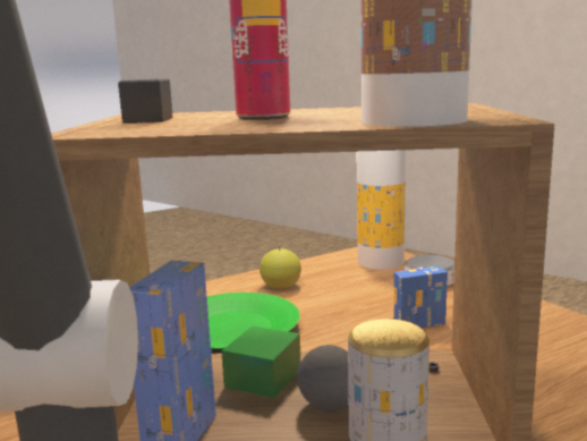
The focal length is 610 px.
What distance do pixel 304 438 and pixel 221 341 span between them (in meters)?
0.270

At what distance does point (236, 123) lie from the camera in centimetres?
55.3

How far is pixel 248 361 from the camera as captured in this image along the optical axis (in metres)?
0.665

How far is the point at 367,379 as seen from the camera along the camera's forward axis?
535mm

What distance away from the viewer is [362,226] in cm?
111.0

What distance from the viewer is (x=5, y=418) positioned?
0.674m

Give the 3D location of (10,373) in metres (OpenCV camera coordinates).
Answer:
(-0.164, 0.089, 0.354)

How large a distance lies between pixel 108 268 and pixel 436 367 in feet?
1.260

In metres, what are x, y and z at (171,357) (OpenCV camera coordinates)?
(-0.107, 0.120, 0.535)

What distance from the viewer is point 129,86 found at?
0.575 metres

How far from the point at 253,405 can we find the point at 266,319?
0.255 m

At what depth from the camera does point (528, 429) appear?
52.2cm

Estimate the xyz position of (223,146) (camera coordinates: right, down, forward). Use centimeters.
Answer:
(-5.4, -5.7, 46.9)

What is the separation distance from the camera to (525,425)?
521mm

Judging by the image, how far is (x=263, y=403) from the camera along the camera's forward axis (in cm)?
65.4

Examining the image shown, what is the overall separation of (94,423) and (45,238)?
0.135 metres
